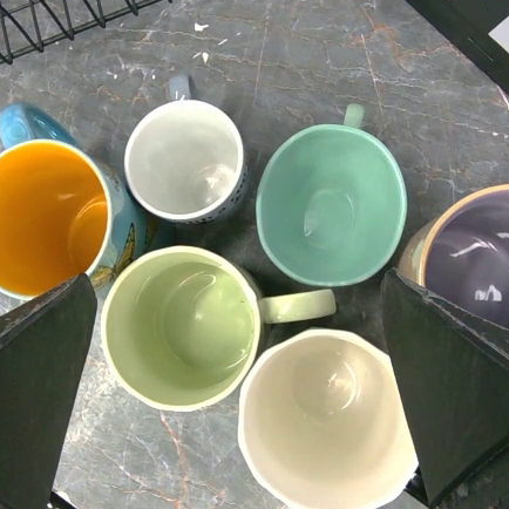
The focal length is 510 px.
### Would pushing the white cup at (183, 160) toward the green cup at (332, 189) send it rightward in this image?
yes

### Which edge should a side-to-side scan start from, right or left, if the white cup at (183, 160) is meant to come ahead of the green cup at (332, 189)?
left

